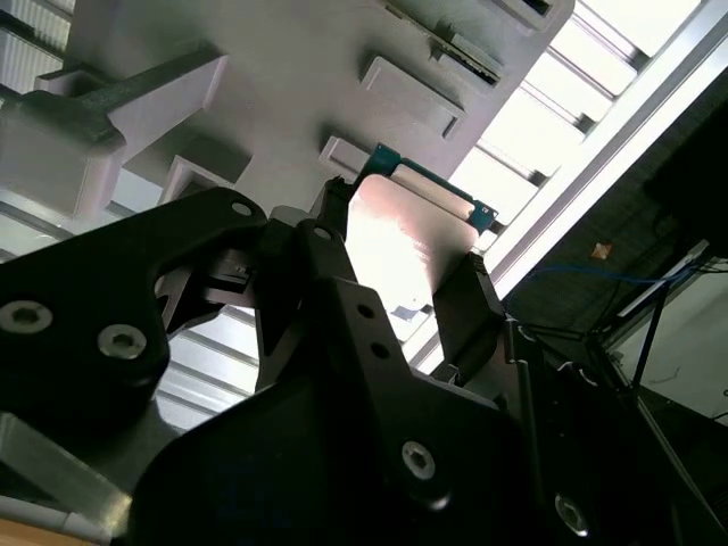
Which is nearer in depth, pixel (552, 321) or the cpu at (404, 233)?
the cpu at (404, 233)
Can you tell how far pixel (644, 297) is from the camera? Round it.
104 cm
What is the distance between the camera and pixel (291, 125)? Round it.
25 cm
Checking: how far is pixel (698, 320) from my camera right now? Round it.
118 cm
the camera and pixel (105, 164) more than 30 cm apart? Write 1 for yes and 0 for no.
0
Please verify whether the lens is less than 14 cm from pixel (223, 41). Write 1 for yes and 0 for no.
0
